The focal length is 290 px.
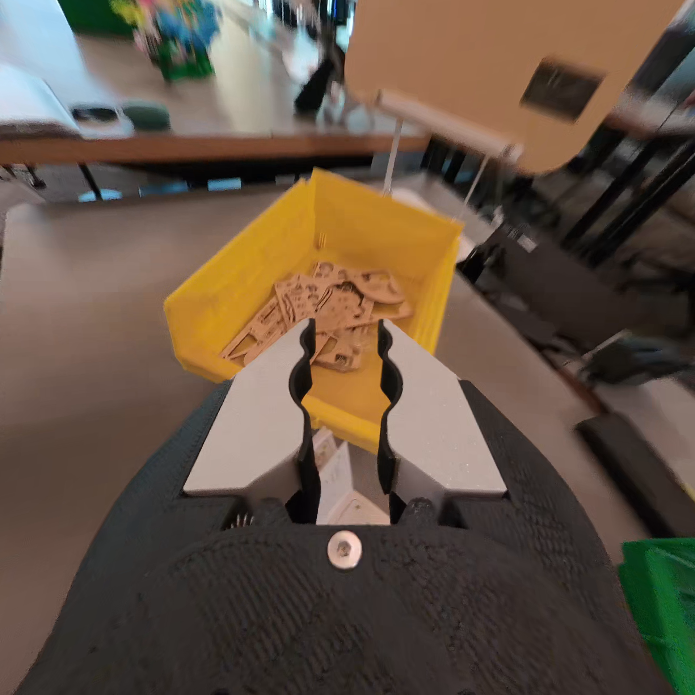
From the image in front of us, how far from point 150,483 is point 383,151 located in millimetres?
703

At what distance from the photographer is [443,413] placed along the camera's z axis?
8.2cm

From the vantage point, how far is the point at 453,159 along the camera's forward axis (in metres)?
2.162

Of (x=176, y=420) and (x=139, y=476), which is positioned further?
(x=176, y=420)

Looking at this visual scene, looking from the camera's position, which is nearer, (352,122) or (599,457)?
(599,457)

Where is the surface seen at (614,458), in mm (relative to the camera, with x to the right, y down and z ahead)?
(283, 118, 309)

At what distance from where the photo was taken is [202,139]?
1.476ft

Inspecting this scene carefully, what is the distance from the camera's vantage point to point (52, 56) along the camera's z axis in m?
0.532

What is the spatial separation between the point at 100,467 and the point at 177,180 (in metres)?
0.492

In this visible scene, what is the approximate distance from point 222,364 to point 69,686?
238 mm

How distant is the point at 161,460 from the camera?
2.74 inches

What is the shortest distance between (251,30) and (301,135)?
76.7cm

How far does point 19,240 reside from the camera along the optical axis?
36.9 centimetres

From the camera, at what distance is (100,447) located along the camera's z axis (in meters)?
0.252

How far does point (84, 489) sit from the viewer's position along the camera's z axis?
9.16 inches

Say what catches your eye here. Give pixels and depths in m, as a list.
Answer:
- yellow bin [376,232]: 0.412 m

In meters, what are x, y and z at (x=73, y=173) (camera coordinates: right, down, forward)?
(-0.719, -0.457, 0.765)

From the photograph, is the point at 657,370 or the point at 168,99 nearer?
the point at 657,370
